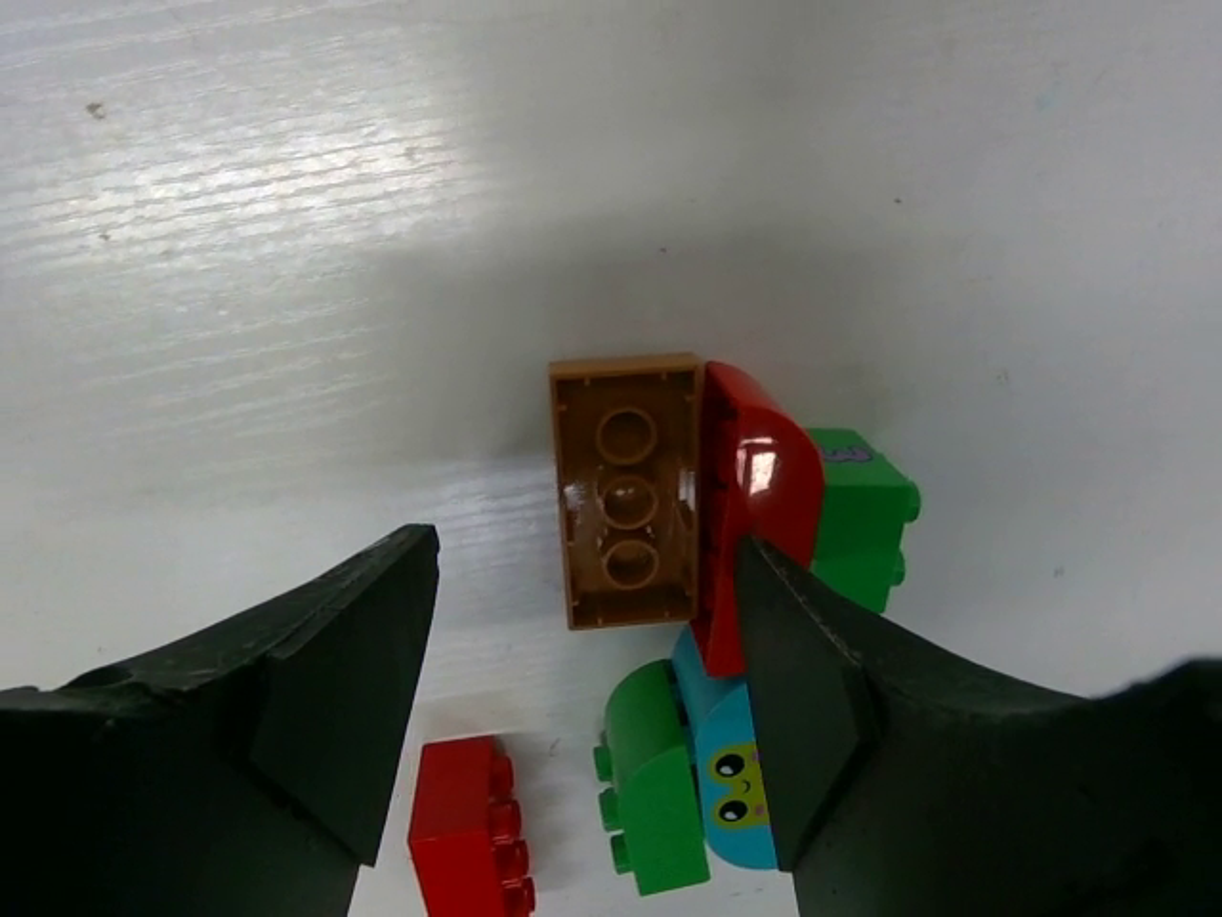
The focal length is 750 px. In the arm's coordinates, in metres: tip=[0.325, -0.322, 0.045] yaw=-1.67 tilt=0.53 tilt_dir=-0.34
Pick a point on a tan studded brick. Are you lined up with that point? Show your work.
Tan studded brick: at (625, 488)
Where the gripper would land: (572, 506)
Error right in the picture ≈ 0.012 m
Error up in the picture ≈ 0.004 m
Picture right, in the arm's axes = (cos(yaw), sin(yaw)) = (cos(-1.67), sin(-1.67)) = (-0.099, -0.995)
Picture up, in the arm's axes = (-sin(yaw), cos(yaw)) = (0.995, -0.099)
Move = error right × picture right + error up × picture up = 0.012 × (-0.099, -0.995) + 0.004 × (0.995, -0.099) = (0.003, -0.012) m
New position = tip + move = (0.325, -0.322) + (0.003, -0.012) = (0.328, -0.334) m
Distance to move = √(0.003² + (-0.012)²) = 0.012 m
Lined up (within 0.02 m)? 0.012 < 0.02, so yes
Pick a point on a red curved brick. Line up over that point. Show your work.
Red curved brick: at (760, 478)
Where the gripper would land: (572, 506)
Error right in the picture ≈ 0.035 m
Error up in the picture ≈ 0.014 m
Picture right, in the arm's axes = (cos(yaw), sin(yaw)) = (cos(-1.67), sin(-1.67)) = (-0.099, -0.995)
Picture up, in the arm's axes = (-sin(yaw), cos(yaw)) = (0.995, -0.099)
Move = error right × picture right + error up × picture up = 0.035 × (-0.099, -0.995) + 0.014 × (0.995, -0.099) = (0.010, -0.036) m
New position = tip + move = (0.325, -0.322) + (0.010, -0.036) = (0.335, -0.358) m
Distance to move = √(0.010² + (-0.036)²) = 0.037 m
Lined up before the move (within 0.02 m)? 0.037 ≥ 0.02, so no
